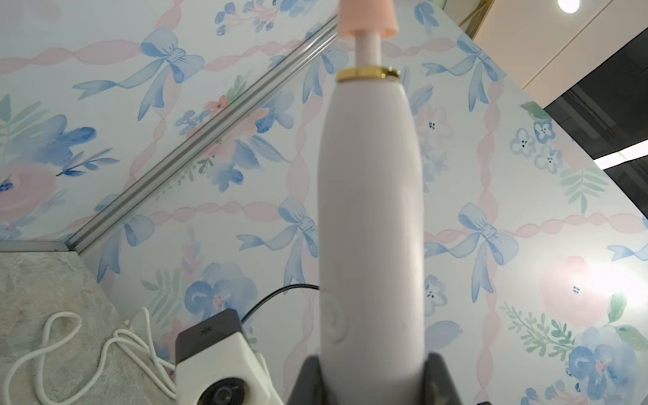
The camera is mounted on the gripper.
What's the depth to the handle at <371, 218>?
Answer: 7.5 cm
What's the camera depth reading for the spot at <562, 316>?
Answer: 76.2 cm
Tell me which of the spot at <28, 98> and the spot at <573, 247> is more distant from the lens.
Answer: the spot at <573, 247>
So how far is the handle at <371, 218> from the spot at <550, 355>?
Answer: 86.5 cm
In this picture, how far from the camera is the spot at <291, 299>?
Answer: 84.3 cm
